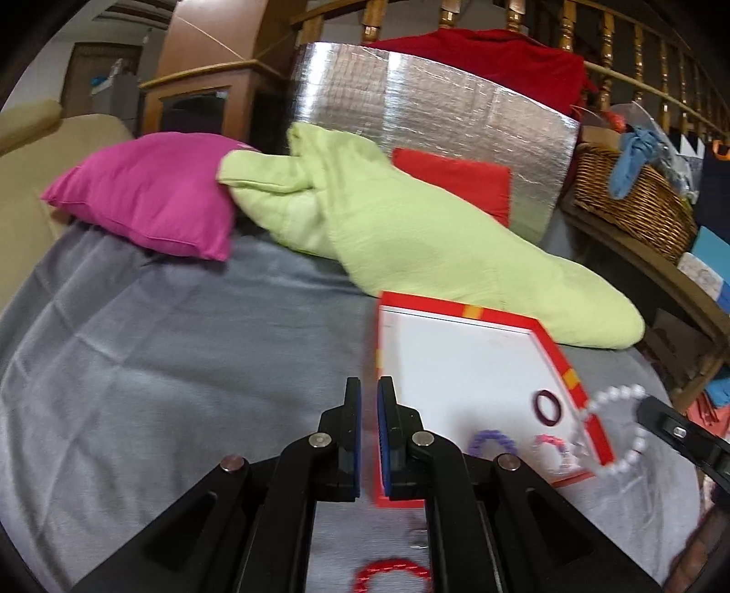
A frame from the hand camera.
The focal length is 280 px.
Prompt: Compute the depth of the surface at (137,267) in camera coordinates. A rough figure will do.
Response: ~349 millimeters

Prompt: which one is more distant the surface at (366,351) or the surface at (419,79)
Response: the surface at (419,79)

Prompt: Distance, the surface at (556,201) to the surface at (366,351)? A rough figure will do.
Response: ~1016 millimeters

